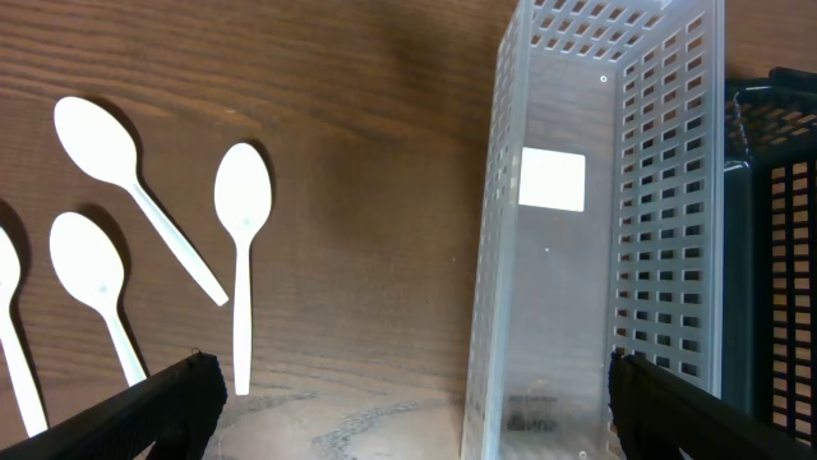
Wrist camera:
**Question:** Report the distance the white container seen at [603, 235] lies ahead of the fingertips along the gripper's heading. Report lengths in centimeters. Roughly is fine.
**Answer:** around 22 centimeters

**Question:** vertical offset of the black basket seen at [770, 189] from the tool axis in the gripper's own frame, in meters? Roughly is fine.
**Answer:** 0.04 meters down

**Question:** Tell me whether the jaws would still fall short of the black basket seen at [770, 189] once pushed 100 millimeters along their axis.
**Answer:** yes

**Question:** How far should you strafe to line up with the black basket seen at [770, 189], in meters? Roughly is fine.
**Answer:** 0.28 meters to the right

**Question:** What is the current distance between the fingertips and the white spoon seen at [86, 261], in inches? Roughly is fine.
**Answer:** around 11 inches

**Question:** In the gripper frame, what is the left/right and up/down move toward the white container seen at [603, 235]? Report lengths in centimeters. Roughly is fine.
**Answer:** 15 centimeters to the right, 7 centimeters down

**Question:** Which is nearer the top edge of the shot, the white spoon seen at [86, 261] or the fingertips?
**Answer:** the white spoon seen at [86, 261]

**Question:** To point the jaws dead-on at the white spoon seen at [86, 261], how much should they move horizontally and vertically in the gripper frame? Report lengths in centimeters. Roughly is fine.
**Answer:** 21 centimeters to the left, 7 centimeters down

